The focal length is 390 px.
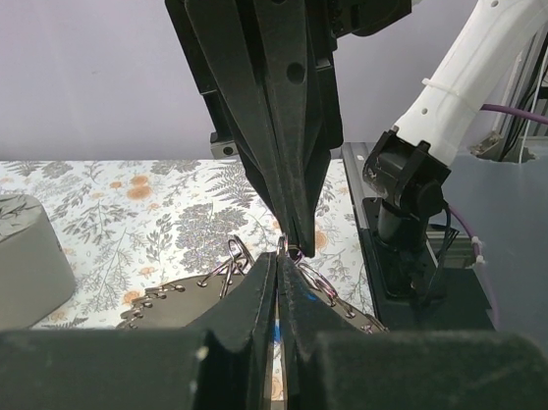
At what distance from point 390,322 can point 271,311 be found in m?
0.359

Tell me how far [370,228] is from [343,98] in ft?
0.928

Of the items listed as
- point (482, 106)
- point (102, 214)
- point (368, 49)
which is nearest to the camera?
point (482, 106)

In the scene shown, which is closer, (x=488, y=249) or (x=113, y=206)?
(x=488, y=249)

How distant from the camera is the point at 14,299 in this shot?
0.397 meters

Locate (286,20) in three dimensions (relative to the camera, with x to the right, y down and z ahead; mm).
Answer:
(5, -78, 163)

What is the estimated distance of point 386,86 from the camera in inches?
27.12

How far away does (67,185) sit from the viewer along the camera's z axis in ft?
2.176

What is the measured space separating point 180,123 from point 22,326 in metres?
0.432

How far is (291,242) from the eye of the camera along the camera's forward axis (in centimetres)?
17.0

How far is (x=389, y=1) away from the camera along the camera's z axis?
0.261 m

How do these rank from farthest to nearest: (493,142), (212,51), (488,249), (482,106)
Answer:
(493,142) > (488,249) > (482,106) > (212,51)

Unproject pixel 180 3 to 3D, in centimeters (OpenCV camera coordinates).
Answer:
(-4.1, -8.9, 17.1)

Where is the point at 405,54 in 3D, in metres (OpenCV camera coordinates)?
(0.223, -0.256, 0.656)

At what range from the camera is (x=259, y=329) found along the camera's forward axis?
0.077 meters

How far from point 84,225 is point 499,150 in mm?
711

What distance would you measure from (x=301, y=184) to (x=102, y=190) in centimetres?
56.4

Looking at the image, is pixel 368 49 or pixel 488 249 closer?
pixel 488 249

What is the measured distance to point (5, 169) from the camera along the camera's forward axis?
720 millimetres

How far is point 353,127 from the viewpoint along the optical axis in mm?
735

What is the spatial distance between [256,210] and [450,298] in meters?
0.293

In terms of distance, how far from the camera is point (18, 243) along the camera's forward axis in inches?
14.97

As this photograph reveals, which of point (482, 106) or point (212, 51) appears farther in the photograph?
point (482, 106)
